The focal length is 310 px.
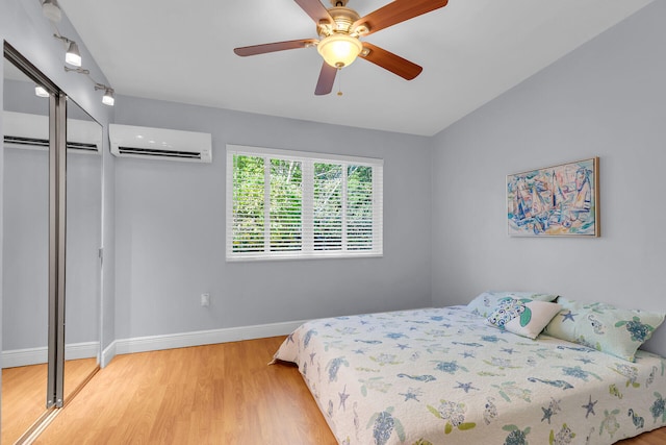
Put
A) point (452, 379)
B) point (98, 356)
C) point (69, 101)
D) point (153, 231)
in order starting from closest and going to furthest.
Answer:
point (452, 379) < point (69, 101) < point (98, 356) < point (153, 231)

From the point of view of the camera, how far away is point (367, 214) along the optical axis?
4.12m

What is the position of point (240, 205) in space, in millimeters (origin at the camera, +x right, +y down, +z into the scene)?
(-1037, -187, 3533)

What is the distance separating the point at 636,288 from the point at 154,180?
4182 millimetres

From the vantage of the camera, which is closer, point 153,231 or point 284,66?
point 284,66

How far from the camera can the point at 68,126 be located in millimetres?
2176

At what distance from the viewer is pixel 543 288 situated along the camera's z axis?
2.89m

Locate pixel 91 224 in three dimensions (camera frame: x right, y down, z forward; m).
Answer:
(-1.95, 0.02, 2.54)

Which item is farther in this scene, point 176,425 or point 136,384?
point 136,384

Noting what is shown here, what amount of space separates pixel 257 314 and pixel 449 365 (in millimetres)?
2255

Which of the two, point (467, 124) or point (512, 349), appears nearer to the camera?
point (512, 349)

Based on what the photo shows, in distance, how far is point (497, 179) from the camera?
132 inches

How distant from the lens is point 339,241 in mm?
3977

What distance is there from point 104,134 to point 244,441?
276 centimetres

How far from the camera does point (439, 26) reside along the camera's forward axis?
2234mm

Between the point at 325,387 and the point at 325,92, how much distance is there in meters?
2.03

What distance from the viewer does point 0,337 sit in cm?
144

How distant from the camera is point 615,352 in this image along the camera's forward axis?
208cm

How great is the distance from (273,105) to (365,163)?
4.42ft

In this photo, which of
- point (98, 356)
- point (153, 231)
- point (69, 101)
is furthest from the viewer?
point (153, 231)

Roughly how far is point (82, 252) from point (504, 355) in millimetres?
3146

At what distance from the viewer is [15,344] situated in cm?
161

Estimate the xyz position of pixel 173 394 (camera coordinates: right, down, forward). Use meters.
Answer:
(-1.18, 1.27, 2.32)
